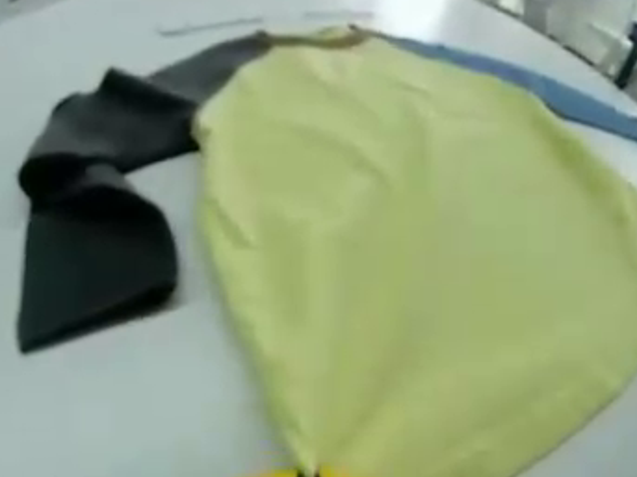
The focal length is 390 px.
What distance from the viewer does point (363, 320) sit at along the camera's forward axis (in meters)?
0.153

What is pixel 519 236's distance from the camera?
0.686 feet

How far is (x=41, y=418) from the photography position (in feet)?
0.387

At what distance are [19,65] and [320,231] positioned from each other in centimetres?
49.3

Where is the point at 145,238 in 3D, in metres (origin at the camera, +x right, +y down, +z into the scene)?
(-0.084, -0.002, 0.181)

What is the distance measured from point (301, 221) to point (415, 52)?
1.009 ft

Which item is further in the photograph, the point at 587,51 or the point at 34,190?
the point at 587,51

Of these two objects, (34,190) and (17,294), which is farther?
(34,190)

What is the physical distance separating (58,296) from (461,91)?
349 millimetres

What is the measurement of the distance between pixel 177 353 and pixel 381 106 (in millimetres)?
229

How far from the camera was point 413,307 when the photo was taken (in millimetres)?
163

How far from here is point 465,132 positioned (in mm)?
279

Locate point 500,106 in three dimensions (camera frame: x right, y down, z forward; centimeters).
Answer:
(16.7, -12.8, 32.5)

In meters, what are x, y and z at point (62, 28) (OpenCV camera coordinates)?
(-0.396, -0.359, 0.468)

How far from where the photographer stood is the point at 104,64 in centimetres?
34.2

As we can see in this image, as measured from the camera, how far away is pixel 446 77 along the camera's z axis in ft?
1.155

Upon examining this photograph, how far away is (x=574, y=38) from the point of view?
10.988 feet

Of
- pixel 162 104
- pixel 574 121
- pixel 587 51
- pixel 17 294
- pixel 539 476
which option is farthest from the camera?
pixel 587 51

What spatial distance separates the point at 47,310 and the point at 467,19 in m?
0.733

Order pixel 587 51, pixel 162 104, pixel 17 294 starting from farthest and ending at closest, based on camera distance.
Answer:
pixel 587 51 → pixel 162 104 → pixel 17 294

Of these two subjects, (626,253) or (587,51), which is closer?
(626,253)

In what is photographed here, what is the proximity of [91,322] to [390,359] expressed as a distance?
0.421ft

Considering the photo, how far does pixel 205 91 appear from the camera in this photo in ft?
0.938
